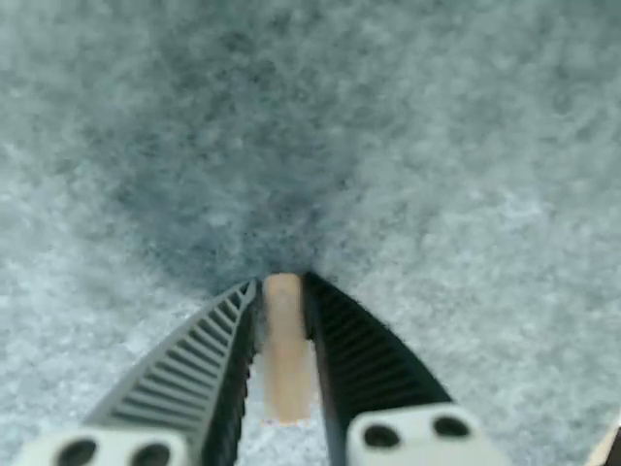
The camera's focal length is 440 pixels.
How far does the point at column 402, row 423 lie from the point of view of this shot (inches)?
2.9
Give the range difference of the point at column 87, row 204 relative to the point at column 351, row 417. (Unit: inches)
1.2
What is the distance between the point at column 193, row 92 and the point at column 67, row 51, measured point to point (inches)?
1.0
Depth of the point at column 388, row 52 from the viewer (inches)?
3.9
How far away from the viewer does the point at column 181, row 274 sit (inches)?
4.8
What depth would a depth sensor at the camera report for the point at column 67, row 51 (inches)?
3.5
